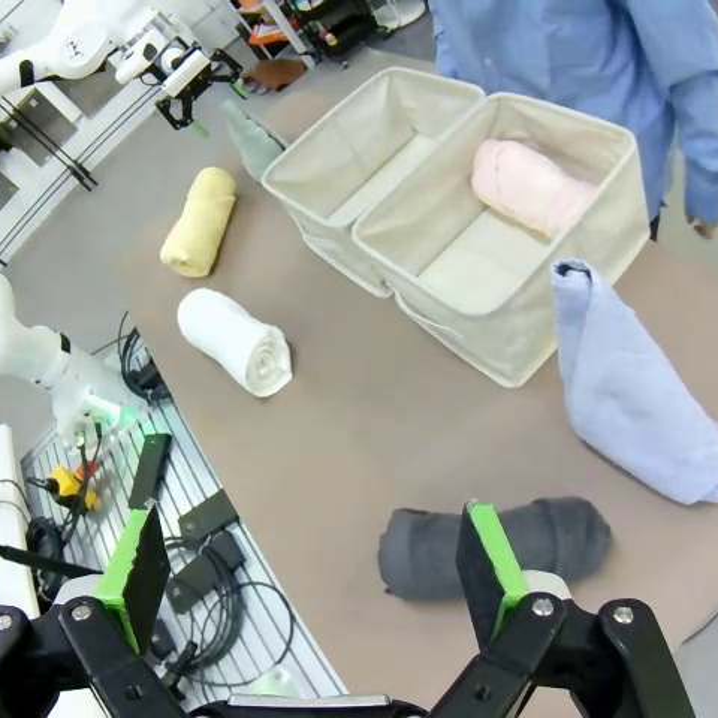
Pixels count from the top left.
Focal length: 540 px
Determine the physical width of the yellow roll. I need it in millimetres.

About 81 millimetres.

